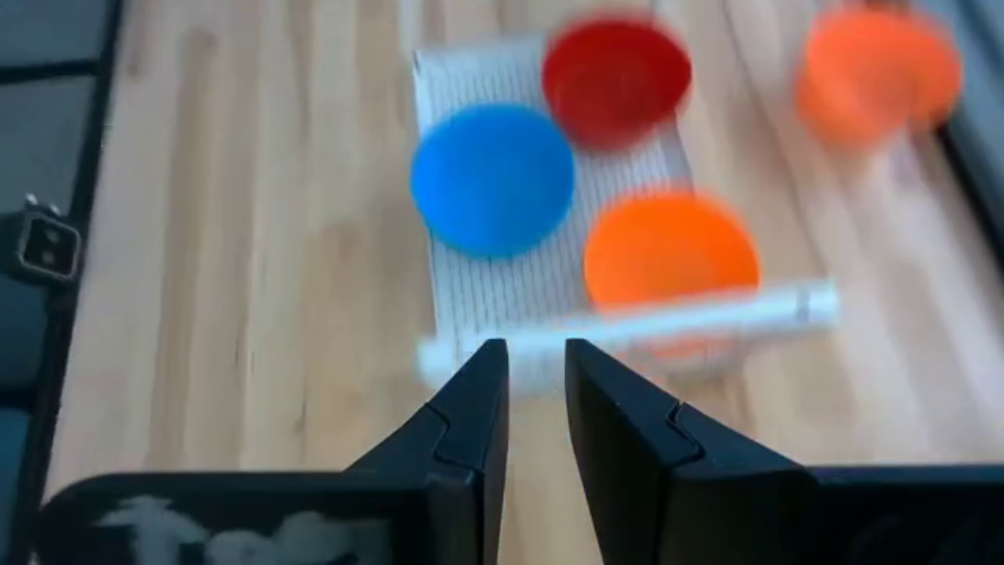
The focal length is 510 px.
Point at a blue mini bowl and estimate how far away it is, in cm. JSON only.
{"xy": [493, 165], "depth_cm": 42.1}
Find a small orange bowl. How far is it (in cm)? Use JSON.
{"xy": [880, 80], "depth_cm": 44.5}
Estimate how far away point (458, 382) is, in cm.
8.3
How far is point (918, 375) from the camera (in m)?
0.366
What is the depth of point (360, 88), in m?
0.468
